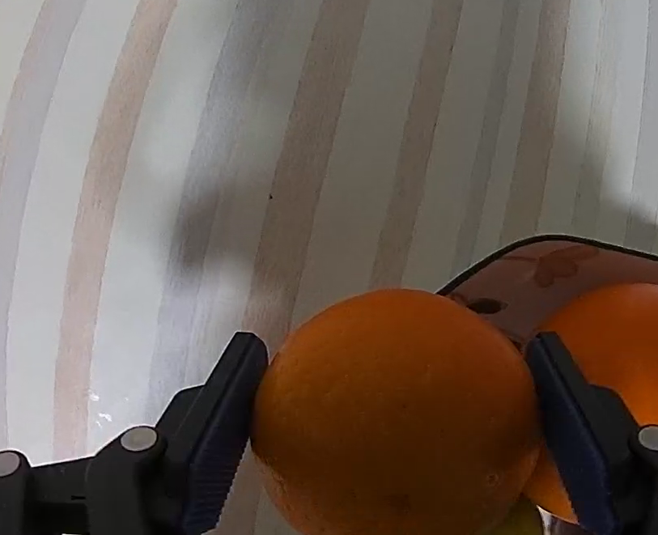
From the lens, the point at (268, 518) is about 7 in away.
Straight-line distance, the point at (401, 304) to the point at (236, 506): 5 in.
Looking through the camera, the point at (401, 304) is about 4 in away.
